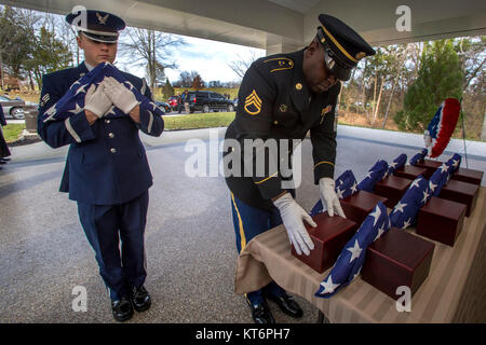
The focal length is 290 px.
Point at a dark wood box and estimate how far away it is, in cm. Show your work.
Position in the image: (397, 262)
Endpoints: (363, 279), (433, 244)
Apparent size = sqrt((433 - 363)^2 + (279 - 244)^2) = 78 px
Actual size: about 25.2 cm
Depth = focal length * actual size / apparent size = 290 * 25.2 / 78 = 93.7 cm
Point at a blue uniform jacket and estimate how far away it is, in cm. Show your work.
Position in the image: (98, 146)
Endpoints: (50, 73), (133, 197)
Apparent size = sqrt((133 - 50)^2 + (197 - 73)^2) = 149 px
Actual size: about 70.5 cm
Depth = focal length * actual size / apparent size = 290 * 70.5 / 149 = 137.2 cm
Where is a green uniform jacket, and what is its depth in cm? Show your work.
Position in the image: (280, 120)
Endpoints: (258, 207), (299, 51)
Apparent size = sqrt((299 - 258)^2 + (207 - 51)^2) = 161 px
Actual size: about 67.5 cm
Depth = focal length * actual size / apparent size = 290 * 67.5 / 161 = 121.6 cm
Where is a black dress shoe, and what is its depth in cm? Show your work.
Position in the image: (286, 304)
Endpoints: (265, 293), (302, 314)
Apparent size = sqrt((302 - 265)^2 + (314 - 293)^2) = 43 px
Actual size: about 23.8 cm
Depth = focal length * actual size / apparent size = 290 * 23.8 / 43 = 160.5 cm
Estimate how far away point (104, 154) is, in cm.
136.7
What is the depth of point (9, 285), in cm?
180.6
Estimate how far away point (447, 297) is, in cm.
90.7
